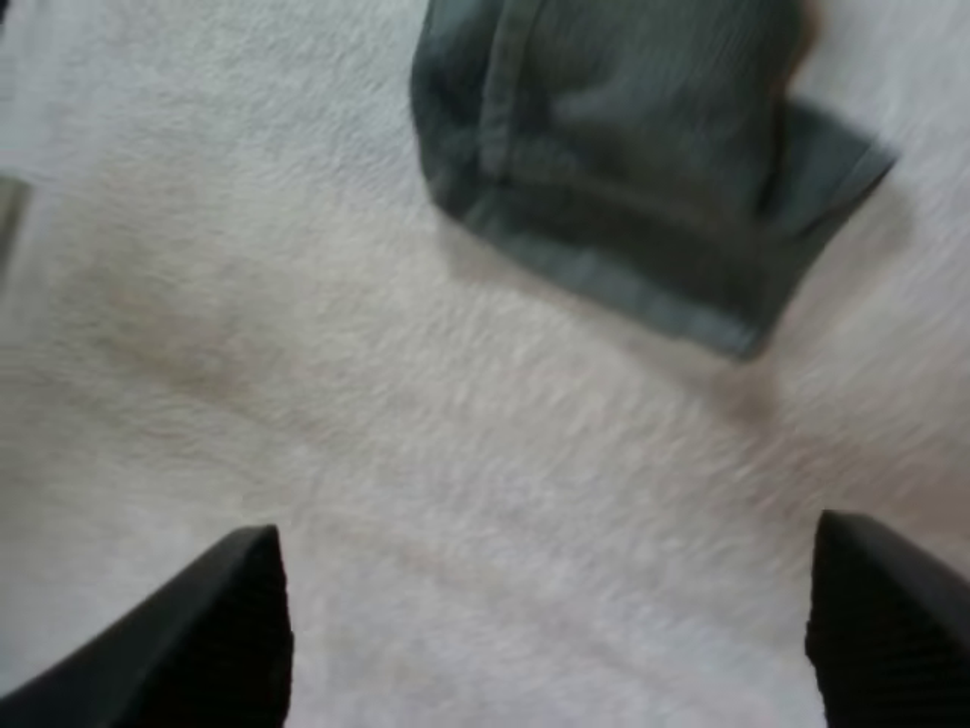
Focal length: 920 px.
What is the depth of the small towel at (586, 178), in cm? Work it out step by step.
True size ≈ 17.2 cm
Opposite edges: (428, 178), (879, 178)
Apparent size = 879 − 428 = 451 px
Distance from the camera = focal length × true size ÷ apparent size = 920 × 17.2 ÷ 451 = 35.1 cm
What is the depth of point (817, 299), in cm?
33.2
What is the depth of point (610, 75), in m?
0.334
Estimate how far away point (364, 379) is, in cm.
40.5
